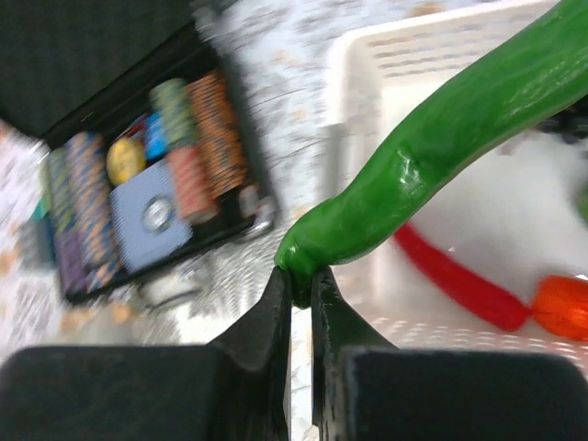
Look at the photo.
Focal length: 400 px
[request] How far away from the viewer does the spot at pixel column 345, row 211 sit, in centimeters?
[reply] 11.7 cm
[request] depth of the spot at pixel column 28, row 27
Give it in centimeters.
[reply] 40.5 cm
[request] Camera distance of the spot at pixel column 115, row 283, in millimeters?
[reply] 422 mm
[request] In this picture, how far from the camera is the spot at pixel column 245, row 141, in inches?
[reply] 14.4 in
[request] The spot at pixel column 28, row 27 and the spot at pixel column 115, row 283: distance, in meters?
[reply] 0.273 m
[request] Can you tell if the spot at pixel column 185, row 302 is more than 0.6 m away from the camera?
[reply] no
